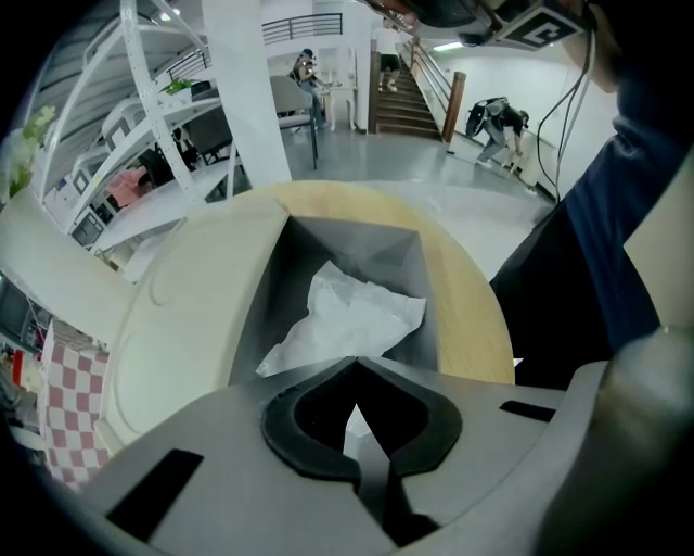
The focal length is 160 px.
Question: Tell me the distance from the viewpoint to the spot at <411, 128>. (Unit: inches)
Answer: ~81.2 inches.

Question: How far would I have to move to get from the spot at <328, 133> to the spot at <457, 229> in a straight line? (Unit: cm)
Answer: ~248.2 centimeters.

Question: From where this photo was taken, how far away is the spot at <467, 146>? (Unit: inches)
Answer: ~60.4 inches.

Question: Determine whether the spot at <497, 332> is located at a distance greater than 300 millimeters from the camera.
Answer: No.

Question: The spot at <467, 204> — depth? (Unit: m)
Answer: ~1.116 meters.

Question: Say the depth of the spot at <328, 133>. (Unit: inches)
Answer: ~81.7 inches.

